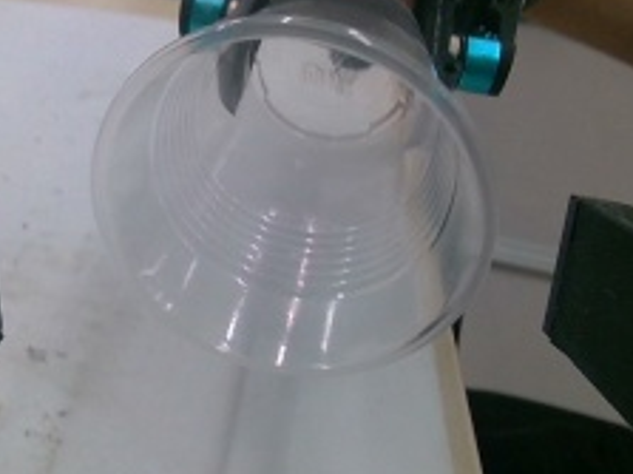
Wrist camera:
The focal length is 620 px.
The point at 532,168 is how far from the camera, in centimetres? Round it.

182 cm

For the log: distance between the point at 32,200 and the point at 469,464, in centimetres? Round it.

24 cm

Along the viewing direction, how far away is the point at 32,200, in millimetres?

314 mm

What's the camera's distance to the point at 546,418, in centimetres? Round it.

42 cm

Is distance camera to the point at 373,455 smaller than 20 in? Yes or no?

Yes

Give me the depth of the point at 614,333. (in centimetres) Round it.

9 cm

